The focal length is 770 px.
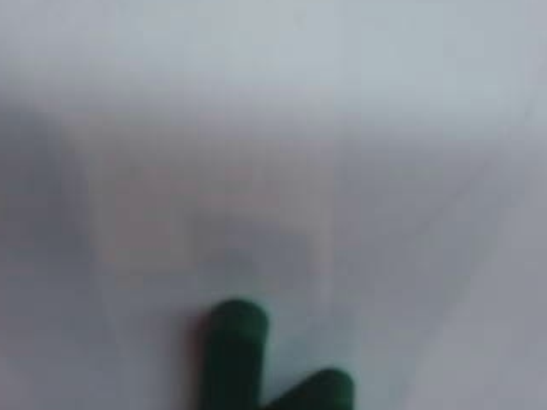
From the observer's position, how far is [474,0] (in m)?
0.068

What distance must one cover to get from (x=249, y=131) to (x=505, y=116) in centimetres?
2.4

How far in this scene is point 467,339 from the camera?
0.275ft

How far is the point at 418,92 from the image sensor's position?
0.236 feet

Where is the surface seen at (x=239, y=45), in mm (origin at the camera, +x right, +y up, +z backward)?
(-3, 15, -71)

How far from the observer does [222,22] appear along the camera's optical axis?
7.0 centimetres

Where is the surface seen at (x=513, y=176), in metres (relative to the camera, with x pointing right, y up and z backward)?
(0.024, 0.003, -0.075)

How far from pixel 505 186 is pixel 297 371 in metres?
0.031

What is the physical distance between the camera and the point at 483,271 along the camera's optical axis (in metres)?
0.080

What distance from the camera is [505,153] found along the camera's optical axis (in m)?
0.074

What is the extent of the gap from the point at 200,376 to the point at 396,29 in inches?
1.73

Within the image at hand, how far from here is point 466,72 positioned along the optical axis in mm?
71

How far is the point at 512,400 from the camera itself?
0.285ft

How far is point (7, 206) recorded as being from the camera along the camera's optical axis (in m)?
0.080

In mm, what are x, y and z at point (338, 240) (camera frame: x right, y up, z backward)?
(7, -4, -79)
